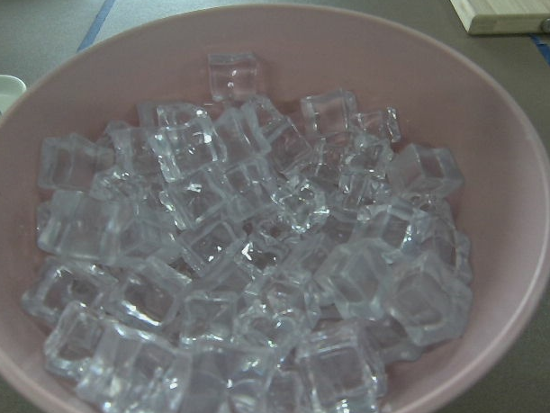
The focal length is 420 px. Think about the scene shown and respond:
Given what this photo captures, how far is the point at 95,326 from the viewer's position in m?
0.13

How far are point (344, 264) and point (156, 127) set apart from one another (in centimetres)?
10.8

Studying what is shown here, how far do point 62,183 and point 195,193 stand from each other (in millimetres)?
55

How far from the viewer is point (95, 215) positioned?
6.44 inches

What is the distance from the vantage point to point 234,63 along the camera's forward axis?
0.22m

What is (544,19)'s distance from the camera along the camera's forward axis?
0.36 m

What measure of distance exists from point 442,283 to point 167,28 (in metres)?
0.17

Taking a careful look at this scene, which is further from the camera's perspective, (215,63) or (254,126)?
(215,63)

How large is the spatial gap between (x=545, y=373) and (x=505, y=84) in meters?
0.23

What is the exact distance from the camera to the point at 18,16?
0.42 metres

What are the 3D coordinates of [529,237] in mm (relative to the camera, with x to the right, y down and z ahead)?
(87, 11, 142)

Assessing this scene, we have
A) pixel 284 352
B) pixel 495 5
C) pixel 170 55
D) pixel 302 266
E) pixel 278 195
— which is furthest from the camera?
pixel 495 5

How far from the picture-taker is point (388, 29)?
0.20 metres

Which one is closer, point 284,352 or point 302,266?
point 284,352

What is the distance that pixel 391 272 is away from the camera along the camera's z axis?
152 millimetres

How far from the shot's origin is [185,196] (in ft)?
0.60

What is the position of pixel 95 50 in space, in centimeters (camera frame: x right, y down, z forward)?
(-8.0, -7.0, 18.8)

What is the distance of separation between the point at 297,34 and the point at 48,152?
0.13 m

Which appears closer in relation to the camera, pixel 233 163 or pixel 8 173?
pixel 8 173

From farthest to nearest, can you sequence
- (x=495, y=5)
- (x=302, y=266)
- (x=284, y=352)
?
(x=495, y=5), (x=302, y=266), (x=284, y=352)

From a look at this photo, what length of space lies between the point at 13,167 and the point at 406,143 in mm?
173

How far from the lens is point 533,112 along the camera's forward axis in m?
0.30

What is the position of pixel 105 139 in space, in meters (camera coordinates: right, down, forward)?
(-0.079, -0.031, 0.196)
